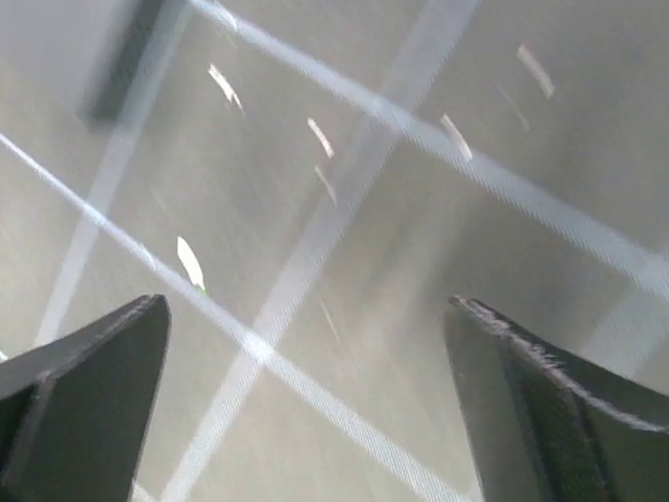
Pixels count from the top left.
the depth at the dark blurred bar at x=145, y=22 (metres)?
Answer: 0.237
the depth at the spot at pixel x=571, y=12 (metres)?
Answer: 0.173
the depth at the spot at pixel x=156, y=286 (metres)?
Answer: 0.251
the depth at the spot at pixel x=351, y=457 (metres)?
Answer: 0.222
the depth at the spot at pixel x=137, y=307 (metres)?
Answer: 0.129
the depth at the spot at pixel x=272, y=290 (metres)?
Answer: 0.227
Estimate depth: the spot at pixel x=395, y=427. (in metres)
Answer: 0.213
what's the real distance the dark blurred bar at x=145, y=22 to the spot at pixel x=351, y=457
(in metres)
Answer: 0.202
